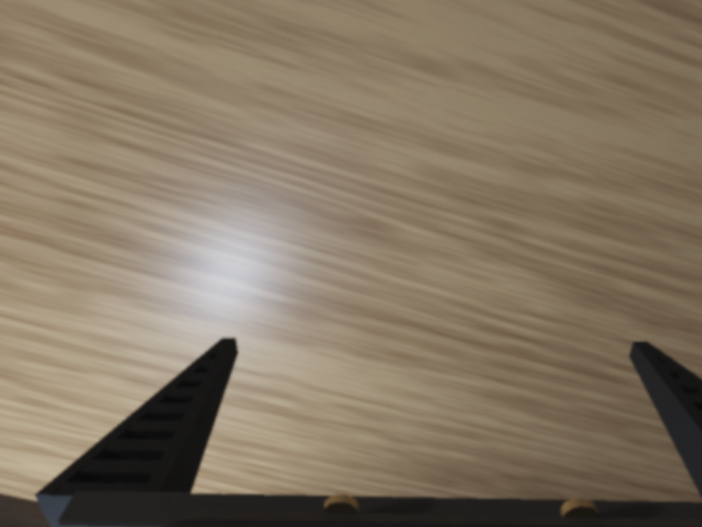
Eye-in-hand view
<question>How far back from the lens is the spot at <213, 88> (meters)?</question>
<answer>0.260 metres</answer>
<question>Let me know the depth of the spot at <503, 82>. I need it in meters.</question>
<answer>0.249 metres</answer>
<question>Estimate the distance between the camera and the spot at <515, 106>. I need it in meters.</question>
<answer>0.254 metres</answer>
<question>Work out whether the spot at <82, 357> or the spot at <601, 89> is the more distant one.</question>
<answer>The spot at <82, 357></answer>
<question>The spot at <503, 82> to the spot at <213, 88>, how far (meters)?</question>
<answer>0.142 metres</answer>
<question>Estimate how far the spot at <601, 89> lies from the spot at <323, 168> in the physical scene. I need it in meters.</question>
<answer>0.143 metres</answer>
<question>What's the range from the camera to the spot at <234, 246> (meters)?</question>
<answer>0.303 metres</answer>
